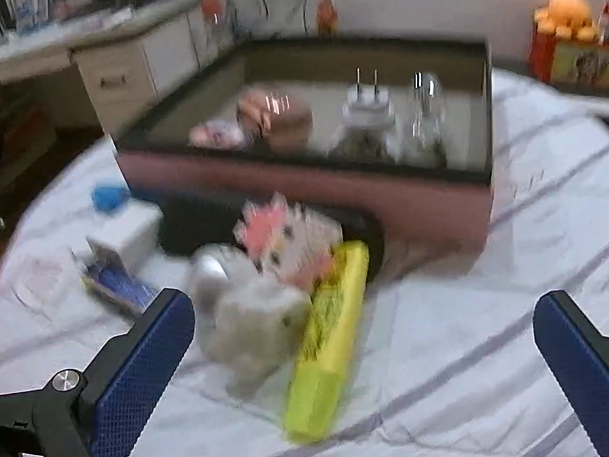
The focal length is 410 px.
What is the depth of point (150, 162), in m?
0.273
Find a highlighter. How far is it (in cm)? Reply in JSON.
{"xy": [322, 362], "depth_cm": 16.7}
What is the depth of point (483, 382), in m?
0.165
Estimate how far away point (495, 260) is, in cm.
22.7
